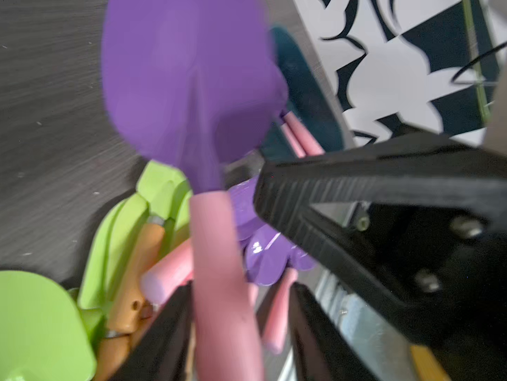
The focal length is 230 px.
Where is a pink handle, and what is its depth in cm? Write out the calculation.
Position in the image: (229, 360)
Opposite edges: (193, 292), (246, 287)
Size in pixels = sqrt((246 - 193)^2 + (292 - 287)^2) = 53 px
True size ≈ 1.9 cm
Distance from the camera = focal length * true size / size in pixels = 230 * 1.9 / 53 = 8.2 cm
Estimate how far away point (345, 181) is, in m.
0.069
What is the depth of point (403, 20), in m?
0.533
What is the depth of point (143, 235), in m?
0.210
